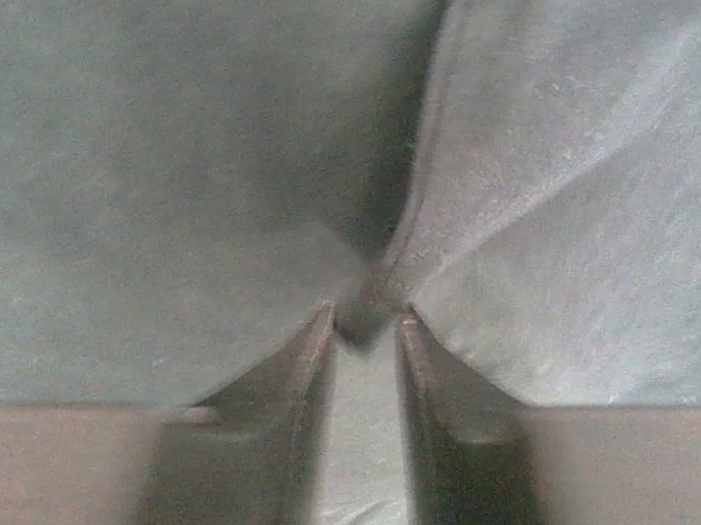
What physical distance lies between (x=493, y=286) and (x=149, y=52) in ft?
0.460

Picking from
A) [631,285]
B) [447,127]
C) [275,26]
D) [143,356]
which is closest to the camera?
[275,26]

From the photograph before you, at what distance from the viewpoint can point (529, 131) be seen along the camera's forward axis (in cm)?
17.5

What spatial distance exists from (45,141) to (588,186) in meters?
0.175

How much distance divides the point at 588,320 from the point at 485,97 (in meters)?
0.111

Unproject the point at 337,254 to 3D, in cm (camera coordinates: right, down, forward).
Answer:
(-0.4, -0.3, 18.4)

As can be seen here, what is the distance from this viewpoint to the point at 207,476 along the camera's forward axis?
50 mm

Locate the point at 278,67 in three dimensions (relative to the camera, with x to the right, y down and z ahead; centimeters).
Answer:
(-2.0, -5.5, 15.1)

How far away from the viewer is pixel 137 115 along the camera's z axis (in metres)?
0.150

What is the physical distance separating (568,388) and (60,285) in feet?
0.685

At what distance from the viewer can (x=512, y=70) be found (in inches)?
6.46

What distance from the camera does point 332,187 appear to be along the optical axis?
17.2 cm

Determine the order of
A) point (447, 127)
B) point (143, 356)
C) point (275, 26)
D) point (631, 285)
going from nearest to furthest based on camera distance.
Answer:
point (275, 26) → point (447, 127) → point (143, 356) → point (631, 285)

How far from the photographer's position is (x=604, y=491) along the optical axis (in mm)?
31

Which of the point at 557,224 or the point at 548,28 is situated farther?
the point at 557,224

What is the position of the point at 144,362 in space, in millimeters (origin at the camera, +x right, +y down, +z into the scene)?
(-72, 35, 191)

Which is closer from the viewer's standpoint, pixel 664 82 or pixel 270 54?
pixel 270 54

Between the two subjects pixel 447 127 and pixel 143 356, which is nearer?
pixel 447 127

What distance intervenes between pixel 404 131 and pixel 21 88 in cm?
10.7

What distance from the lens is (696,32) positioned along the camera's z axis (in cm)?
16.8

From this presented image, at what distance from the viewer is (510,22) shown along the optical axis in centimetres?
15.7

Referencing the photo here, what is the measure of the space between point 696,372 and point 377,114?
0.684ft

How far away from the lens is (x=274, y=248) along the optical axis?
0.178 m
